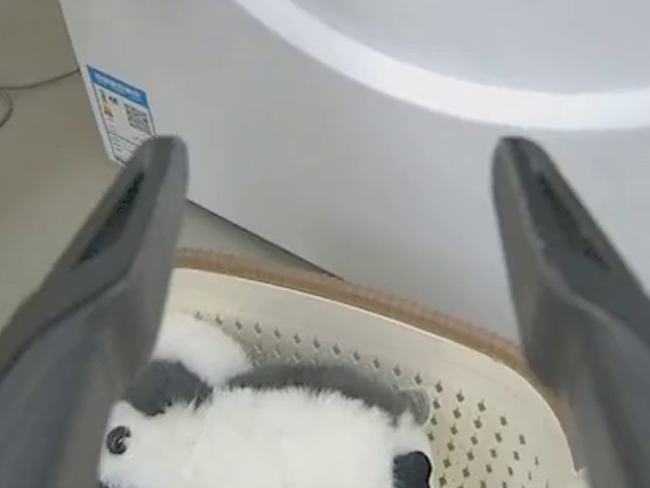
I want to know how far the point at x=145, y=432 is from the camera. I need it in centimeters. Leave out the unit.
42.0
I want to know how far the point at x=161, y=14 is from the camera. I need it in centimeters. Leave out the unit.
51.2
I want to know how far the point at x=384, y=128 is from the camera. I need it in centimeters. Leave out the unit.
45.9
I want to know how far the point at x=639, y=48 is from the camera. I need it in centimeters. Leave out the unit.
34.9
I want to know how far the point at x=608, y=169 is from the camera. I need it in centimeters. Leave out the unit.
38.6
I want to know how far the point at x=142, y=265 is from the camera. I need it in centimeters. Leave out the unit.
9.0
